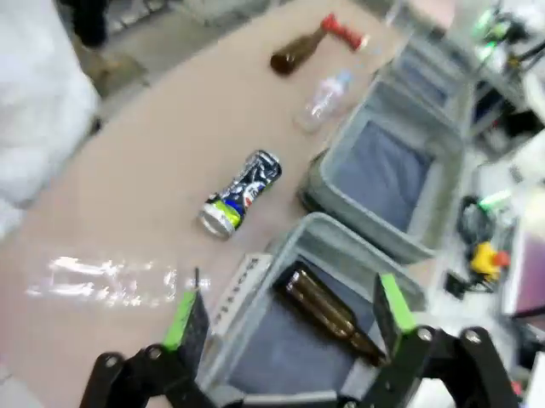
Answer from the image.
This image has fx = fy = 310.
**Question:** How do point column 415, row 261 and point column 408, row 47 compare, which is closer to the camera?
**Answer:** point column 415, row 261

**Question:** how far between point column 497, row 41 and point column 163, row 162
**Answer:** 88.2 cm

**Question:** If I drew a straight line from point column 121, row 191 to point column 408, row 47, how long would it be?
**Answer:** 79.6 cm

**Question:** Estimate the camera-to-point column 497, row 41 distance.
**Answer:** 58.6 cm

